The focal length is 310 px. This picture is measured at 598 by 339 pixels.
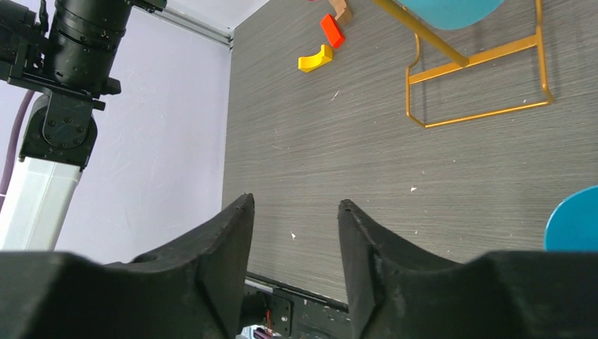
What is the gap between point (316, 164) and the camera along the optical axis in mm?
603

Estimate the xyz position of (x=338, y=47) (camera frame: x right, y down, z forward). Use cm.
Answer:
(7.4, -23.9, 59.3)

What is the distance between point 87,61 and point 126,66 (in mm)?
577

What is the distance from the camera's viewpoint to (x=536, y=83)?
1.143 feet

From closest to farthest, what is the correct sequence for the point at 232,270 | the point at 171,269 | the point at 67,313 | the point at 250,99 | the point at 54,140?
the point at 67,313 → the point at 171,269 → the point at 232,270 → the point at 54,140 → the point at 250,99

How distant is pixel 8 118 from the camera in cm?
64.1

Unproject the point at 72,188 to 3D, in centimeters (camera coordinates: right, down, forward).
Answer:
(-26.2, 2.1, 34.7)

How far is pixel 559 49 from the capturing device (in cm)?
33.5

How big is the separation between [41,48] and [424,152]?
46.2 centimetres

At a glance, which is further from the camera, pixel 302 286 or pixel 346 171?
pixel 302 286

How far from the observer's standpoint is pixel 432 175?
0.427 metres

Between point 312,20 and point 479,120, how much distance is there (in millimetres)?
430

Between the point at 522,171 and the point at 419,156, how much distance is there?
0.418 feet

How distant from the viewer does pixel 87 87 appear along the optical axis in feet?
1.073

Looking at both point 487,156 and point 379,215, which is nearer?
point 487,156

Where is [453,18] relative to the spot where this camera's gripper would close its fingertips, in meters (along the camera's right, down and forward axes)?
(0.119, -0.132, 0.080)

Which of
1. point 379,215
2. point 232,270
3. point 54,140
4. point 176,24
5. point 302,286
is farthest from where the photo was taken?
point 176,24

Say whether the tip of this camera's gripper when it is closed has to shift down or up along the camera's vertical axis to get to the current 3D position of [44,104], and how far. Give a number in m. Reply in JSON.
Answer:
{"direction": "up", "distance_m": 0.085}

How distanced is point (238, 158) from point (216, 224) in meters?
0.744

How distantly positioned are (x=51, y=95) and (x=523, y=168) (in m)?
0.519

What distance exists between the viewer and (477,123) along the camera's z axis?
391mm

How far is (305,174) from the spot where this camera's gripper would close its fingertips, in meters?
0.475

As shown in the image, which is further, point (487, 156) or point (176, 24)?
point (176, 24)

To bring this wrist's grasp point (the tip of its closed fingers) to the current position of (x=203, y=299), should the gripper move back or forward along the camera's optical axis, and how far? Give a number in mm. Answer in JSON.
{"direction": "back", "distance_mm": 76}

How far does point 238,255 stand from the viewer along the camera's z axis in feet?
0.368

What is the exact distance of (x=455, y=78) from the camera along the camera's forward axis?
0.418 meters

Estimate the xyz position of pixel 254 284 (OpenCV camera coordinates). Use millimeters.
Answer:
(-108, 264, 706)
